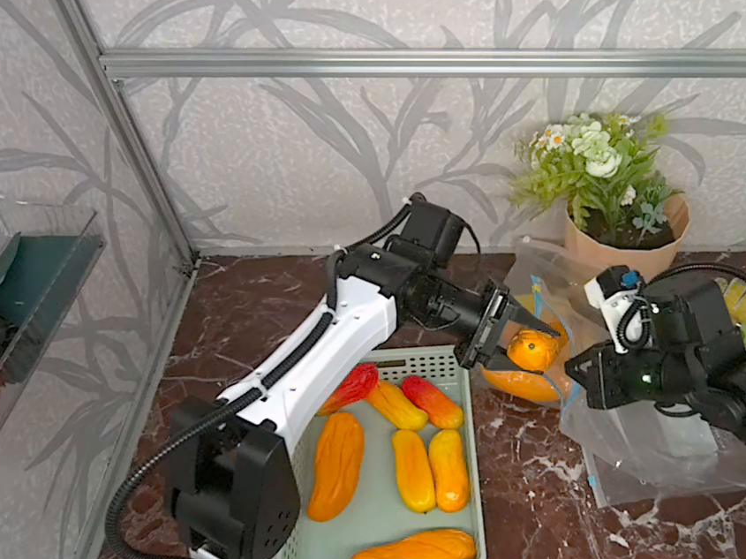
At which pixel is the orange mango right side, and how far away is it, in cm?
(447, 454), 91.4 cm
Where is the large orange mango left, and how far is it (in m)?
(339, 449), 0.905 m
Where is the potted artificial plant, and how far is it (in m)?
(599, 168), 0.923 m
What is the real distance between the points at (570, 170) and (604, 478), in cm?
45.0
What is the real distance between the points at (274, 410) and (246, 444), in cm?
3.8
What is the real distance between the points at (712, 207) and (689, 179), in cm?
8.5
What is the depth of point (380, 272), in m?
0.633
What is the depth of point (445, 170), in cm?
114.0
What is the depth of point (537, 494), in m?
0.925
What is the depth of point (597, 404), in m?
0.676
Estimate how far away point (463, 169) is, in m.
1.137
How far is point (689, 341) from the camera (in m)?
0.595
